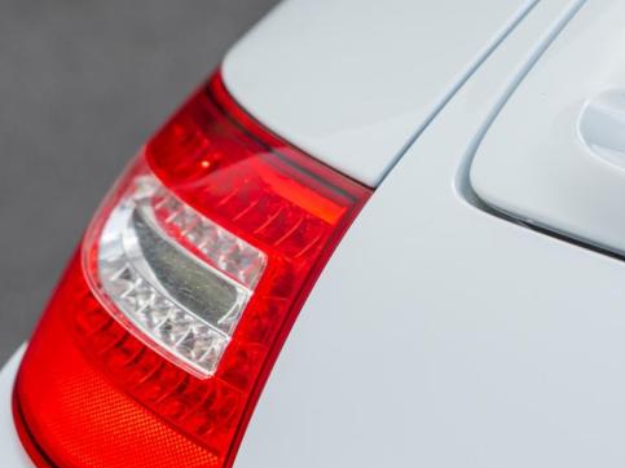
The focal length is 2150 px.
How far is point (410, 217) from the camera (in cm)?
130.0
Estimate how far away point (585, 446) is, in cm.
120.2
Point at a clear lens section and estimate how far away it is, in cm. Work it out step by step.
Position in the image: (174, 274)
Edges: (120, 195), (227, 347)
Apparent span = sqrt((227 - 120)^2 + (347 - 195)^2) = 186 px
True span: about 12.2 cm
Depth = focal length * true span / apparent span = 2150 * 12.2 / 186 = 141.0 cm
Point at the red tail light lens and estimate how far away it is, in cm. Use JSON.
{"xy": [177, 309], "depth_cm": 139.0}
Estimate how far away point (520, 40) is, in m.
1.379
